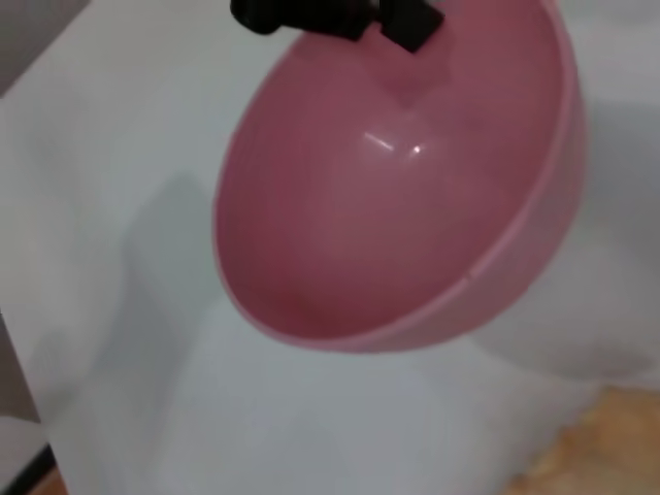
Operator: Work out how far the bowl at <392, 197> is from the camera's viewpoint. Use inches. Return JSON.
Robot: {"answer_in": 11.8}
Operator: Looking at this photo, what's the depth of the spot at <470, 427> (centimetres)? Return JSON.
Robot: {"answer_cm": 31.3}
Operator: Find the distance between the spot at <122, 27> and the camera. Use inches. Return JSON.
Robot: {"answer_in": 23.9}
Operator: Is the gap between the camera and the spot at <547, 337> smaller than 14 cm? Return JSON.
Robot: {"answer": false}
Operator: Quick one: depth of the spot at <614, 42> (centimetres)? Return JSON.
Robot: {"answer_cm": 35.9}
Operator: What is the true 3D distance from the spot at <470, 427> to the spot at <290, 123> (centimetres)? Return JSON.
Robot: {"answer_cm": 17.4}
